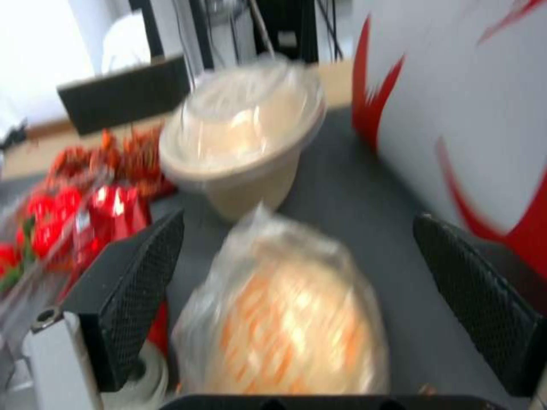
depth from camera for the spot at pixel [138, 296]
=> 0.085 metres
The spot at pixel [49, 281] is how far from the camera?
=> 0.212 metres
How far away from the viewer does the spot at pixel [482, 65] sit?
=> 0.132 metres
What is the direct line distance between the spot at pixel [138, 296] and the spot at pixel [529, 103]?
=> 0.161 metres
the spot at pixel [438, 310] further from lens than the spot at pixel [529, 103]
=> yes
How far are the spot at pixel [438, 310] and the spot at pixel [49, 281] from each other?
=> 0.270 metres
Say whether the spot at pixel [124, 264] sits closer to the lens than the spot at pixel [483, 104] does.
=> yes
